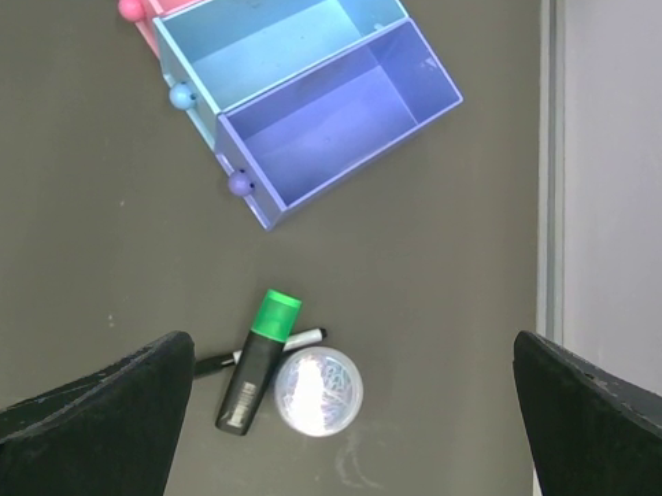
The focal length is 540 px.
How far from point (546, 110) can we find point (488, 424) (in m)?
0.30

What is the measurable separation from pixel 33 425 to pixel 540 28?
569 millimetres

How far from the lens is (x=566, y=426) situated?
10.7 cm

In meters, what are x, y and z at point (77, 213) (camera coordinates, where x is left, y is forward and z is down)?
(0.180, 0.395, -0.025)

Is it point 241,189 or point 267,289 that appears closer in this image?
point 241,189

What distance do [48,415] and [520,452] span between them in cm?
42.7

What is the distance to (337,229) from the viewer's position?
436 millimetres

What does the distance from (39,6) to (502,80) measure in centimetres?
38.9

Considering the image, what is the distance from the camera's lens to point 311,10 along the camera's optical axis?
1.515ft

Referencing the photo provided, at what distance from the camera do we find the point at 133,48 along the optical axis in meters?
0.43

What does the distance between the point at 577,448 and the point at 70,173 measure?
391mm

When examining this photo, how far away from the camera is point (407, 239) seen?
44.8 centimetres

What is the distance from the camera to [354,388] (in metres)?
0.36

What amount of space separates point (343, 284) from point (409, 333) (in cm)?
6.7

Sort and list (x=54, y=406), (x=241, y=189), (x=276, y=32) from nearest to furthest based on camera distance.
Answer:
(x=54, y=406)
(x=241, y=189)
(x=276, y=32)

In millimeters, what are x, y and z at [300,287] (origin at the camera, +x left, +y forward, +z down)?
(23, 420, 31)

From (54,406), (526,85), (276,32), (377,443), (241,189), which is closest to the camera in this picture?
(54,406)

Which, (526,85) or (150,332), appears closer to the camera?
(150,332)

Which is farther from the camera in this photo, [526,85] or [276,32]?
[526,85]

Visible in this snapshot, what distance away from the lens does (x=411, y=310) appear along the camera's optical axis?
437 millimetres

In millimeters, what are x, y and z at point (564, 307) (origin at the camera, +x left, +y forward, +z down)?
(-224, 500, 57)

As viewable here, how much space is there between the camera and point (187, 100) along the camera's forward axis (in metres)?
0.39

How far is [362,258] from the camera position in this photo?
17.15 inches
